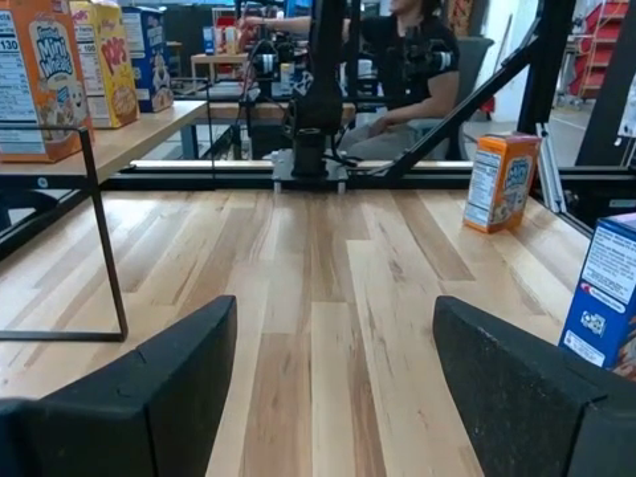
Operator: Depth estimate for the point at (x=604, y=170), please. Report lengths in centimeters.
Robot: Around 79.2 centimeters
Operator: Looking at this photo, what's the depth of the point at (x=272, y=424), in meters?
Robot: Around 0.287 meters
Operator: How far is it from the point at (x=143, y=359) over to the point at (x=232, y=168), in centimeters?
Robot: Around 73.9 centimeters
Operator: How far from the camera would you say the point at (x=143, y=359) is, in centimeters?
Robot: Around 6.9 centimeters
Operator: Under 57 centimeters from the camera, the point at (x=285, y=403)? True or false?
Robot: True
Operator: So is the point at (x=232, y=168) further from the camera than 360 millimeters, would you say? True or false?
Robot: True
